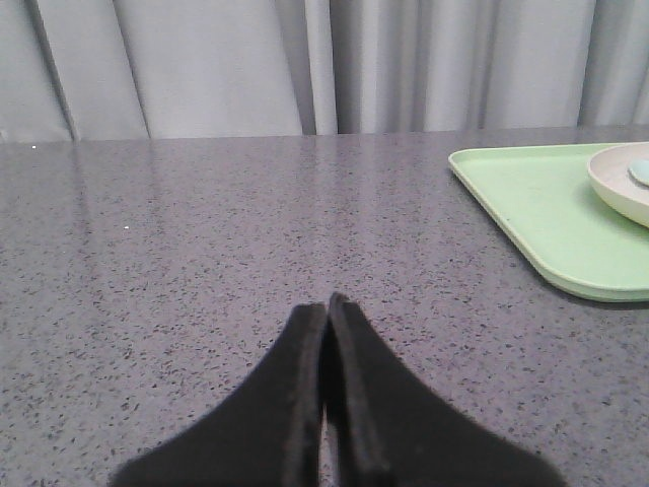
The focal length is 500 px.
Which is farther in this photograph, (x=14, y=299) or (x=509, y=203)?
(x=509, y=203)

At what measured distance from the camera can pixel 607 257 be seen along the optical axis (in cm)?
31.4

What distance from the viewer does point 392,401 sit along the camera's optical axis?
0.245ft

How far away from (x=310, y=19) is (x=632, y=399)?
1.652 feet

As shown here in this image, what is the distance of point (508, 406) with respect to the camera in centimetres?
20.6

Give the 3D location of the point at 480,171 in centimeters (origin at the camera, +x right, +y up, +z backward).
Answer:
(14.6, 4.6, -47.1)

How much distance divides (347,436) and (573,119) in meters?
0.661

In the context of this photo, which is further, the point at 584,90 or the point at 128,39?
the point at 584,90

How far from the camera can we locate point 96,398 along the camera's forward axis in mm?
218

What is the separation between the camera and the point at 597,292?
0.862ft

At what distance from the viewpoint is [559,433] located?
0.192 meters

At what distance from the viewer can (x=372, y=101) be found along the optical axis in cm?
62.1

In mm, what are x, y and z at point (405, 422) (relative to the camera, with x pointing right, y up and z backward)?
(11, -28, -69)

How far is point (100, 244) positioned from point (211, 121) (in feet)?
1.001

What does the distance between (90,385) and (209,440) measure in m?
0.190

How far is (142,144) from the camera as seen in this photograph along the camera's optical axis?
0.610 m

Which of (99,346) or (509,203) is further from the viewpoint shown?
(509,203)
